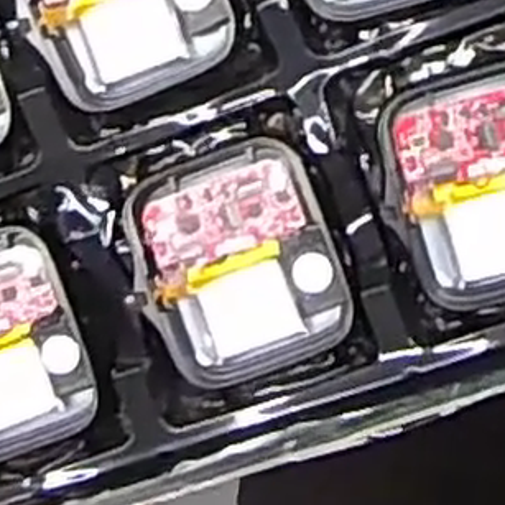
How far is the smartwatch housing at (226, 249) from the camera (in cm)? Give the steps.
Endpoints: (191, 161), (272, 374)
Physical span: about 4.4 cm
Span in pixels = sqrt((272 - 191)^2 + (374 - 161)^2) = 228 px
Focal length: about 1170 px
Depth = focal length * physical span / span in pixels = 1170 * 4.4 / 228 = 22.6 cm
